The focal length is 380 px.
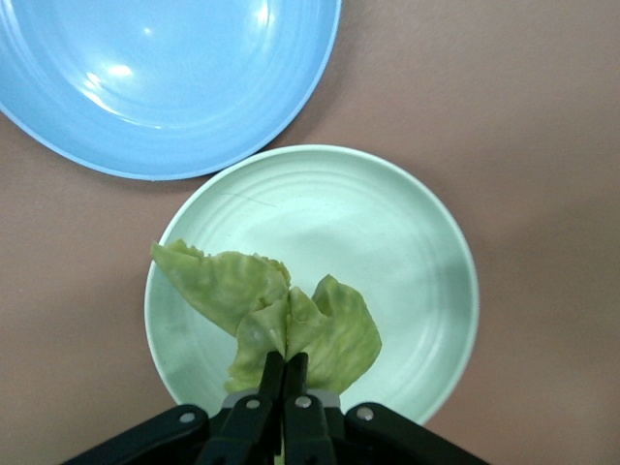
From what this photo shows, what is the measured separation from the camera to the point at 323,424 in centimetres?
10.2

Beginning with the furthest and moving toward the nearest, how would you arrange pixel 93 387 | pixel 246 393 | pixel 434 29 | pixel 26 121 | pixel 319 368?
pixel 93 387 → pixel 434 29 → pixel 26 121 → pixel 319 368 → pixel 246 393

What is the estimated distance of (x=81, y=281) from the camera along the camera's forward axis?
0.754ft

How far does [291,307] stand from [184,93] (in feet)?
0.450

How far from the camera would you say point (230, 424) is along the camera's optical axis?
0.103 meters

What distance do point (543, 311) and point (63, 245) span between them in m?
0.313

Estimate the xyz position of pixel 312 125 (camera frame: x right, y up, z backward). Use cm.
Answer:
(0.0, 6.5, -22.3)

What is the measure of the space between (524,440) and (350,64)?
281 mm

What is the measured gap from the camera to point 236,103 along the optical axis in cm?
21.0

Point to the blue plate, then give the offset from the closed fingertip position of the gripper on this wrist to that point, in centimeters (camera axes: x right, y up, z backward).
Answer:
(165,83), offset (-7.1, 14.4, -4.4)

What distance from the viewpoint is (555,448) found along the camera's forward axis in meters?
0.266

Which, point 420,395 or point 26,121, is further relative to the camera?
point 420,395

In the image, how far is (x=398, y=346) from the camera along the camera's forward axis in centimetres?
23.6

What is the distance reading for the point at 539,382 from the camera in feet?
0.847

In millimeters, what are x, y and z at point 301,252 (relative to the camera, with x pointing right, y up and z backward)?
(-6, -11, -223)

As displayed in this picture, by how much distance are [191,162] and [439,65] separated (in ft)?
0.511

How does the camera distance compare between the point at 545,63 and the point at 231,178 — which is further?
the point at 545,63

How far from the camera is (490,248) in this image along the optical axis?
242mm
